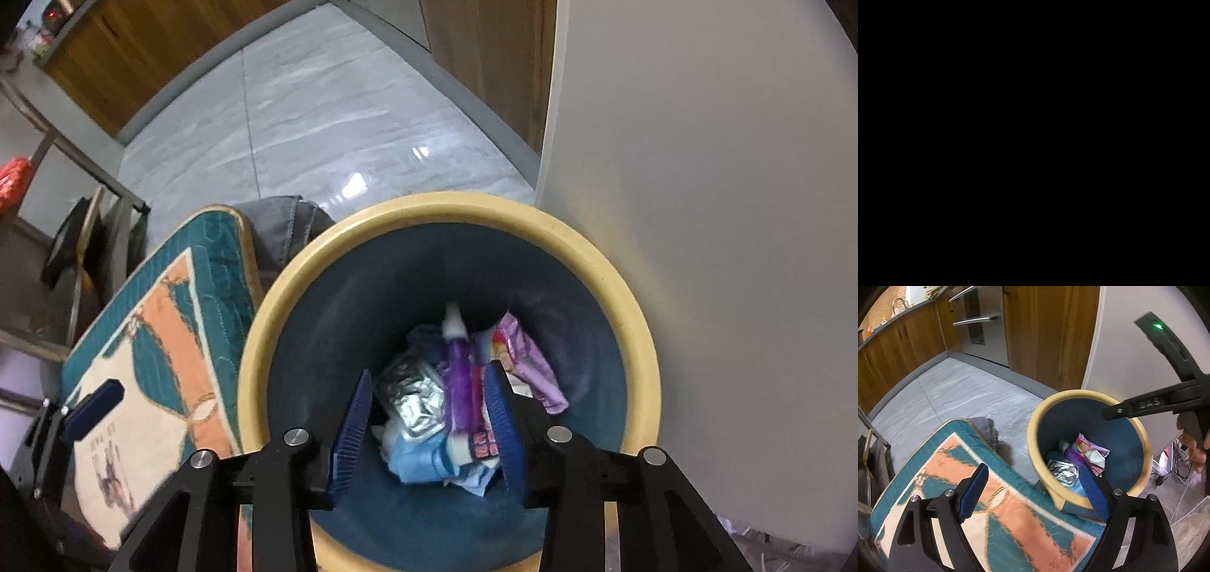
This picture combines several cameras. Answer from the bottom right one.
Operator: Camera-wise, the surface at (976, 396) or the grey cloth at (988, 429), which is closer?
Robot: the grey cloth at (988, 429)
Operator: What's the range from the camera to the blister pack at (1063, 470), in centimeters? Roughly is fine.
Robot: 35 centimeters
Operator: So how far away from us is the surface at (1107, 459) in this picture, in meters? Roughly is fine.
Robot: 0.36 meters
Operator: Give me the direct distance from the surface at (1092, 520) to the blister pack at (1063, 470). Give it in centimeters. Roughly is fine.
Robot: 19 centimeters
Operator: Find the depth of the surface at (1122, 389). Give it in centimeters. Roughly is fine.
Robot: 26 centimeters
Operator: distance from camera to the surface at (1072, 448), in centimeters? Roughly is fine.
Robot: 39 centimeters
